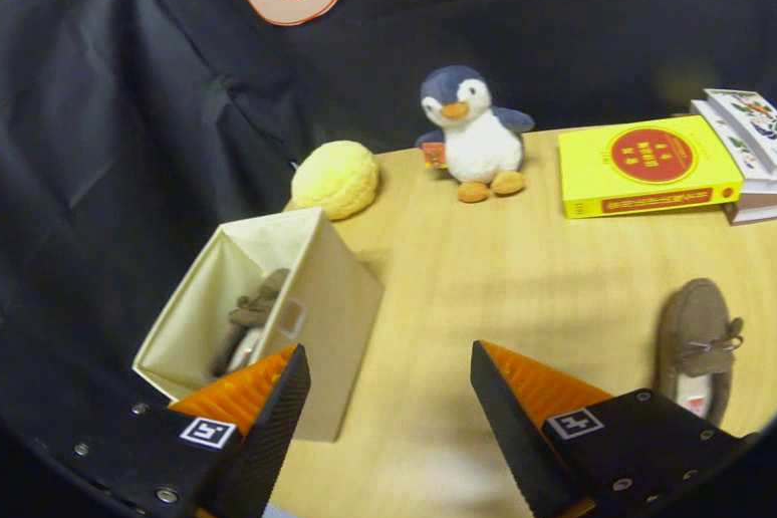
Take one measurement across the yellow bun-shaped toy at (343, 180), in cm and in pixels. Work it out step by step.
Real size ≈ 14.6 cm
Edge pixels: (299, 165), (376, 192)
Size in pixels = √((376 − 299)² + (192 − 165)²) = 82 px
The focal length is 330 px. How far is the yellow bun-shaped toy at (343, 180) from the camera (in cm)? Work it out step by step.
Distance = focal length × real size ÷ size in pixels = 330 × 14.6 ÷ 82 = 58.8 cm
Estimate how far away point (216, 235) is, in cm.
40.2
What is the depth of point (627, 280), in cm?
30.4
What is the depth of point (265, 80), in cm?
82.1
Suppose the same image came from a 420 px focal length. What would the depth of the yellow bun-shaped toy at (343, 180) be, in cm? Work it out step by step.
Distance = focal length × real size ÷ size in pixels = 420 × 14.6 ÷ 82 = 74.8 cm
